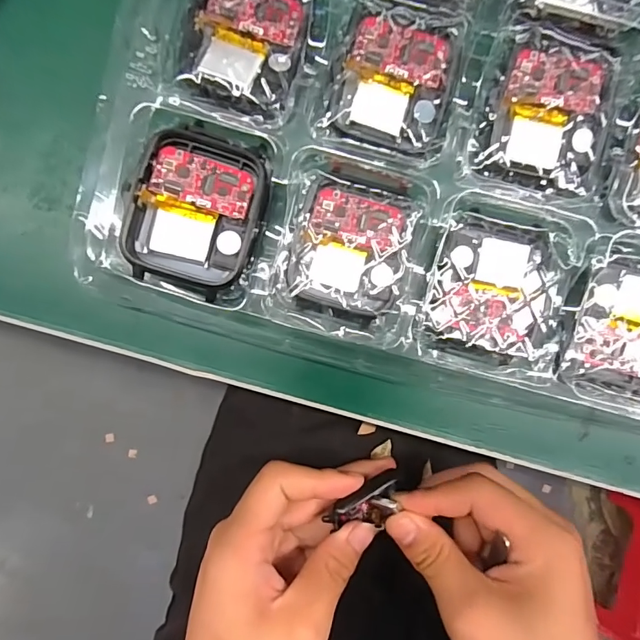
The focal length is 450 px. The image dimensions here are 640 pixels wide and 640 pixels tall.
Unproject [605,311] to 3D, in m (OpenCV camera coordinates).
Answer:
(0.095, -0.002, 0.149)

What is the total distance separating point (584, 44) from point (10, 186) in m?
0.195

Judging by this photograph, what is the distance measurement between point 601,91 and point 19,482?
993 millimetres

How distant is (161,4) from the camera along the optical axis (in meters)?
0.151

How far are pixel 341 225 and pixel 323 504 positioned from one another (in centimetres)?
14.6

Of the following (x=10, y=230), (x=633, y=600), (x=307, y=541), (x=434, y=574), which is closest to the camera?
(x=10, y=230)

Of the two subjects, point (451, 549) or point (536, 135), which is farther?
point (451, 549)

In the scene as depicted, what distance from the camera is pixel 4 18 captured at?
163 millimetres

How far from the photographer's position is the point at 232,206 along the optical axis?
0.470 ft

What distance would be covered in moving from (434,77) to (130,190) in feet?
0.340

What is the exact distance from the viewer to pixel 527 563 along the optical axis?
18.6 centimetres

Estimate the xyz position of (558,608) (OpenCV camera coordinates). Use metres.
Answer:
(0.102, 0.124, 0.180)

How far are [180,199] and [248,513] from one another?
0.139 metres

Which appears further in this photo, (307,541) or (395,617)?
(395,617)

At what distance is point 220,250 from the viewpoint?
14.0 cm

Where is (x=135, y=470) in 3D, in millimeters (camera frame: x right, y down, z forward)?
(-350, 289, 835)

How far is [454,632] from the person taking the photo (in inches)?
7.53

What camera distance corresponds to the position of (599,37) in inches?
5.78

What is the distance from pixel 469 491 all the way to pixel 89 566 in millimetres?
864

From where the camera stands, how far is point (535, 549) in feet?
0.615

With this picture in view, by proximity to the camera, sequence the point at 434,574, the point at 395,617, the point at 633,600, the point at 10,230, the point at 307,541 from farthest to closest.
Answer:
the point at 633,600 > the point at 395,617 > the point at 307,541 > the point at 434,574 > the point at 10,230

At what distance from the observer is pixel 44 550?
80.7 cm
